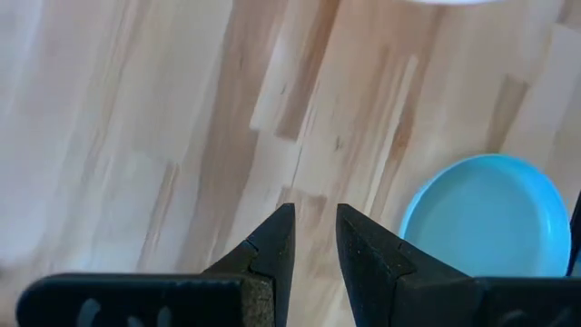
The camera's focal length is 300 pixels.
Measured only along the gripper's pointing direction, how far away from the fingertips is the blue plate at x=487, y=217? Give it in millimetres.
Looks like 167 millimetres.
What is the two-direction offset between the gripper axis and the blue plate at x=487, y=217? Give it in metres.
Move the gripper 0.189 metres right and 0.096 metres down.
